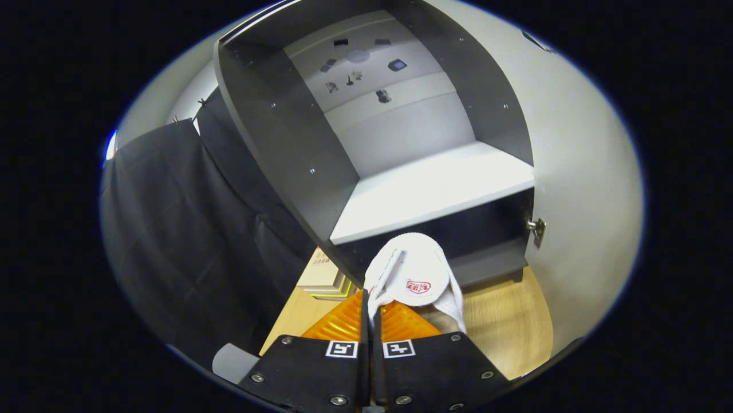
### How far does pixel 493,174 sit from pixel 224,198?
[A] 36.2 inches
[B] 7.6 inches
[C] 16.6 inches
A

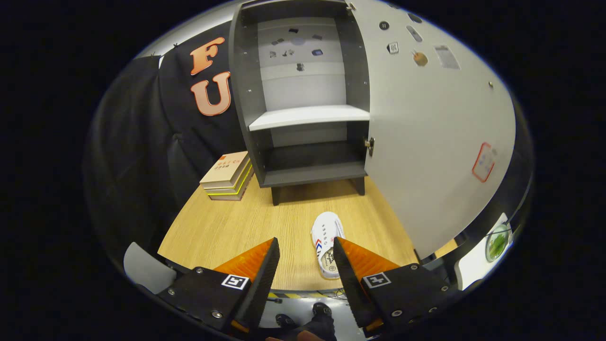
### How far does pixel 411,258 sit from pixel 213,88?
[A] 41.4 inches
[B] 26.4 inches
A

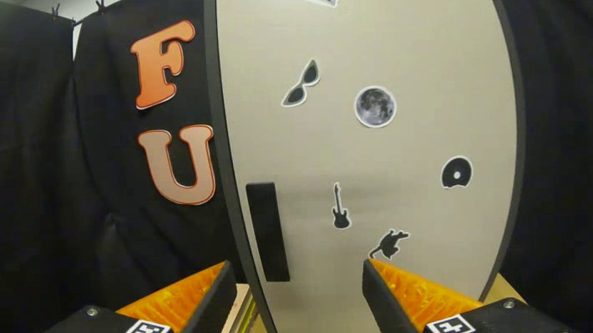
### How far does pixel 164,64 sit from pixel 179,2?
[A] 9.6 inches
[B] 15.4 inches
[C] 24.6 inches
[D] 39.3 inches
A

